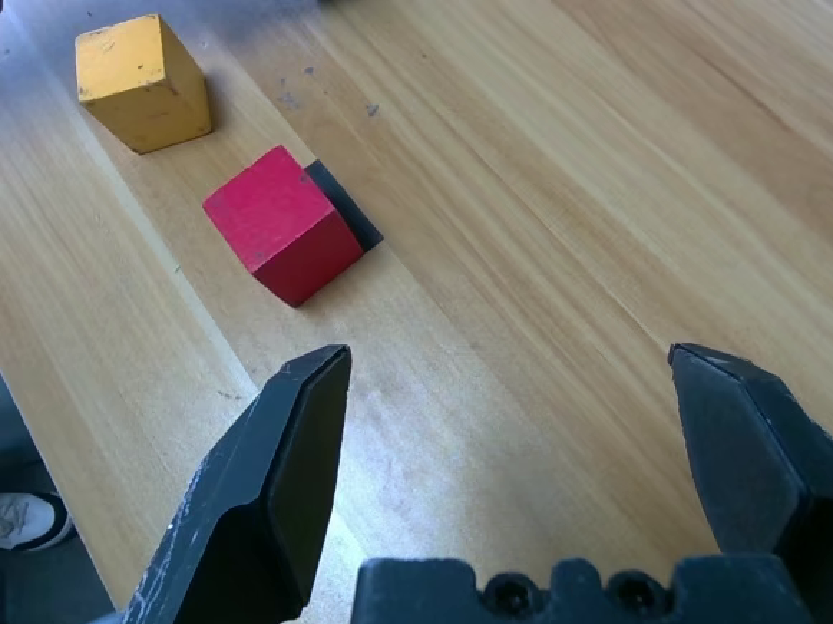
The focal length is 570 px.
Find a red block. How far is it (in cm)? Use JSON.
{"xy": [283, 227], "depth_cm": 21.0}
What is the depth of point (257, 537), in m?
0.080
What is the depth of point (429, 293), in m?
0.238
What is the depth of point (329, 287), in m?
0.244
